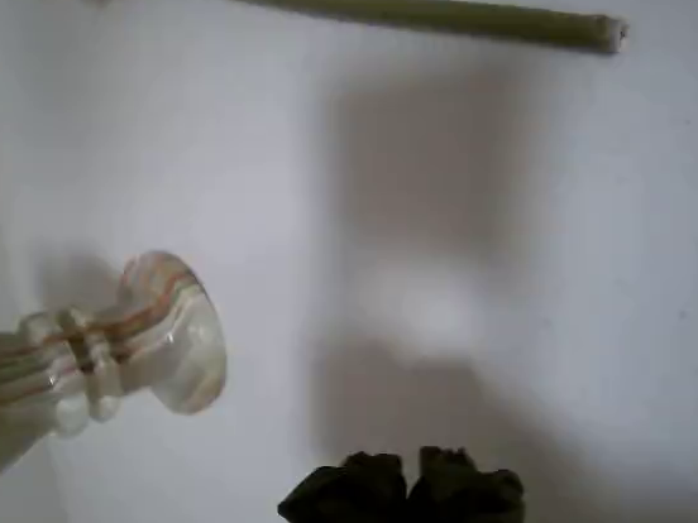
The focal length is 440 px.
[request] I'd like to know the distance between the point at (253, 206) and the point at (43, 113).
a) 41.8 cm
b) 18.1 cm
c) 27.5 cm
d) 12.0 cm
[reply] b
[request] I want to know how far the point at (410, 188) is from the camera.
a) 10.0 cm
b) 17.0 cm
[reply] a
[request] If I'm looking through this camera, how far away is the point at (195, 255)?
a) 7.8 cm
b) 16.1 cm
c) 33.3 cm
[reply] b
[request] I want to know how far the point at (551, 181) is from the camera.
a) 4.2 cm
b) 2.1 cm
c) 8.2 cm
[reply] c
[request] Which is closer: the point at (43, 113), the point at (253, 206)?
a) the point at (43, 113)
b) the point at (253, 206)
[reply] b
[request] Depth estimate for the point at (73, 23), please.
a) 19.0 cm
b) 32.5 cm
[reply] a
[request] Report the depth value at the point at (562, 510).
a) 2.6 cm
b) 4.9 cm
c) 17.7 cm
d) 9.3 cm
[reply] d
